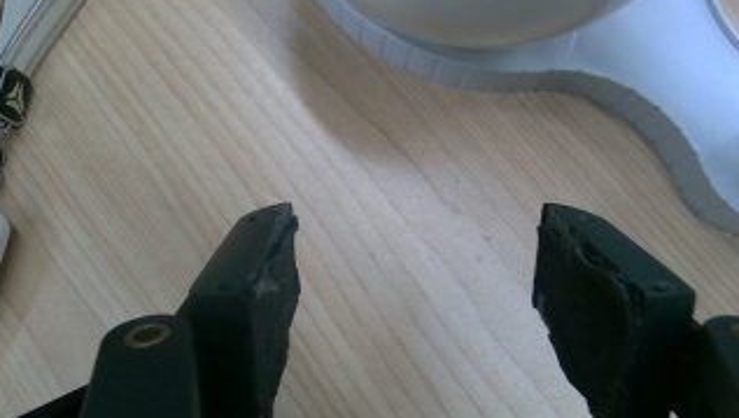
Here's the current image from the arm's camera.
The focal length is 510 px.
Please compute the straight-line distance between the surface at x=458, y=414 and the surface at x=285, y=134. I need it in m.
0.113 m
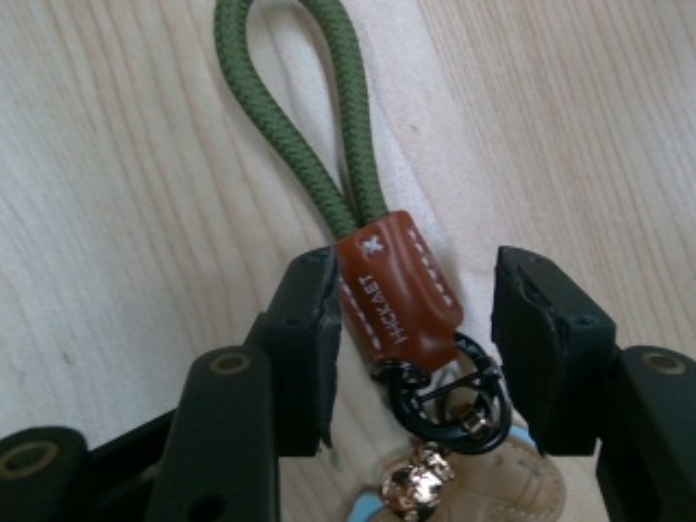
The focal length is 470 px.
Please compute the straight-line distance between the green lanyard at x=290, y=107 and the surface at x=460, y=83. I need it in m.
0.045 m
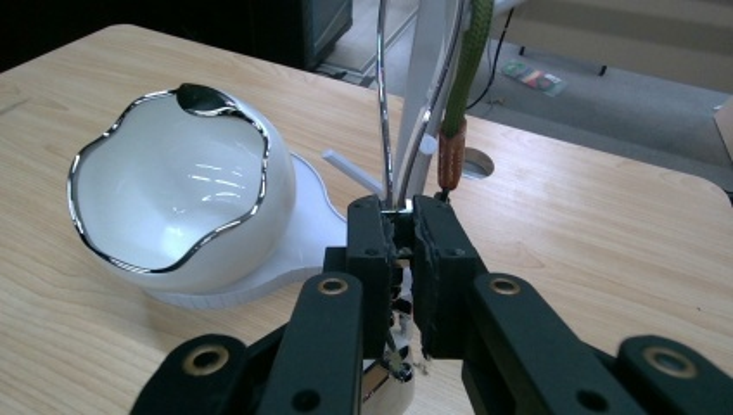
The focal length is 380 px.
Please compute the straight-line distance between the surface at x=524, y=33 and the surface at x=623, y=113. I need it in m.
0.768 m
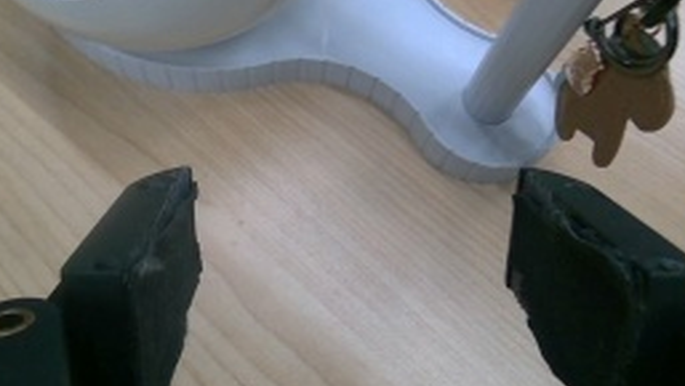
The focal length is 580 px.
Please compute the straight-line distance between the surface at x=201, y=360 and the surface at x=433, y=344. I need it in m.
0.079 m
